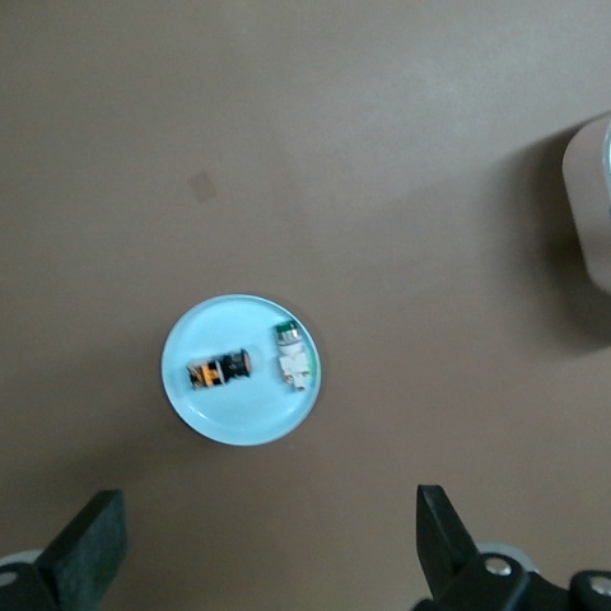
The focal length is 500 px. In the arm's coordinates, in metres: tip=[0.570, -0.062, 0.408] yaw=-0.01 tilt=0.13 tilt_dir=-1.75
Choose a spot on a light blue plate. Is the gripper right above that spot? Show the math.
Light blue plate: pixel (255, 410)
Going straight down, the gripper lands at: (304, 287)
Offset right in the image ≈ -0.064 m
Offset up in the image ≈ -0.150 m
Image right, in the arm's axes = (cos(yaw), sin(yaw)) = (cos(-0.01), sin(-0.01)) = (1.000, -0.010)
Image up, in the arm's axes = (-sin(yaw), cos(yaw)) = (0.010, 1.000)
Move = offset right · image right + offset up · image up = -0.064 · (1.000, -0.010) + (-0.150) · (0.010, 1.000) = (-0.066, -0.149) m
Target = tip + move = (0.570, -0.062) + (-0.066, -0.149) = (0.504, -0.211) m
Distance to move = √((-0.066)² + (-0.149)²) = 0.163 m
Lined up (within 0.02 m)? 0.163 ≥ 0.02, so no
